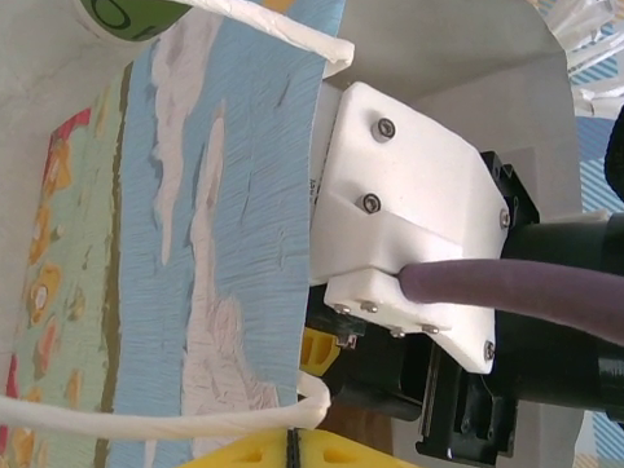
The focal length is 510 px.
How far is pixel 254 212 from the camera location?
0.370 feet

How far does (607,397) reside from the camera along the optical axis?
0.135 m

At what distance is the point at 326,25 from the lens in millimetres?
109

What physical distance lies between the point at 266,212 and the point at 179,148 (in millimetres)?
48

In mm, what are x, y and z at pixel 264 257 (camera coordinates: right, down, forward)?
(-10, 5, 107)

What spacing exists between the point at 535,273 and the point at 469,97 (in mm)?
153

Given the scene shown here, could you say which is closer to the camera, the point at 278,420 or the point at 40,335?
the point at 278,420

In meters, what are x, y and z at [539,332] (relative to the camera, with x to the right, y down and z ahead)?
(0.062, 0.027, 0.140)

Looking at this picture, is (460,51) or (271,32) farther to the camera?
(460,51)

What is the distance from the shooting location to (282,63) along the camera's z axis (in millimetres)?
116

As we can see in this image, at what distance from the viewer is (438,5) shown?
0.176 meters

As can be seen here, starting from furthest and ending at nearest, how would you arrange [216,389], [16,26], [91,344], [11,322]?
[16,26], [11,322], [91,344], [216,389]

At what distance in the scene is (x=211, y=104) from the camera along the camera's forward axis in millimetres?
136

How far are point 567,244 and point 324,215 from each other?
0.077 metres

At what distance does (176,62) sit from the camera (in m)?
0.156

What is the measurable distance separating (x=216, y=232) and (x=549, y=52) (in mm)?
149

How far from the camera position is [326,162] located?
0.113 metres
